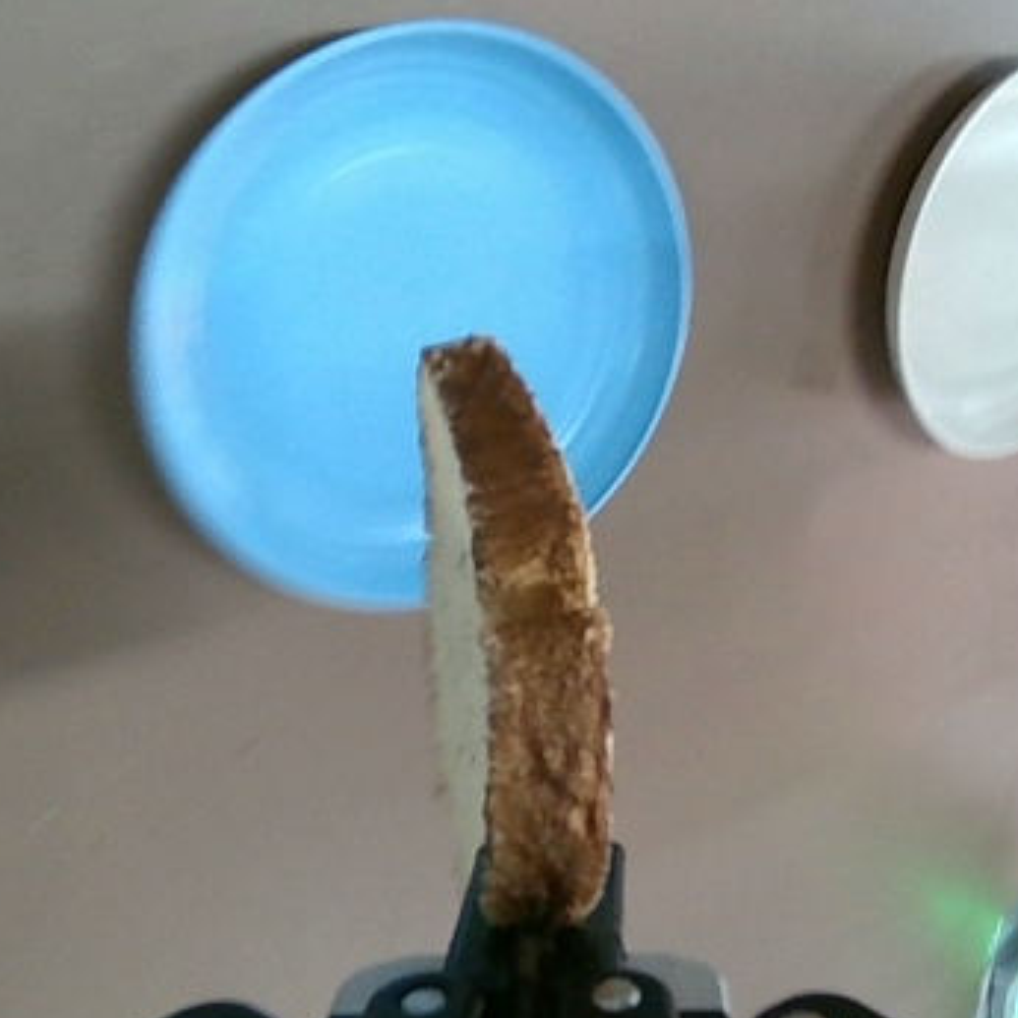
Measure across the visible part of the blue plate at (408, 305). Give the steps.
Actual size ≈ 19.9 cm
Opposite edges: (148, 444), (668, 167)
Apparent size = √((668 - 148)² + (444 - 167)²) = 589 px
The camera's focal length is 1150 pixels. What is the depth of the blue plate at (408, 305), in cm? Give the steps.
Distance = focal length × actual size / apparent size = 1150 × 19.9 / 589 = 38.9 cm
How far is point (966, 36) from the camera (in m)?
0.513
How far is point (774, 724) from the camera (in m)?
0.609
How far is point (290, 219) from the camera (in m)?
0.357
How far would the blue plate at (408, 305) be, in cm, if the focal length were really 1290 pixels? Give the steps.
Distance = focal length × actual size / apparent size = 1290 × 19.9 / 589 = 43.6 cm
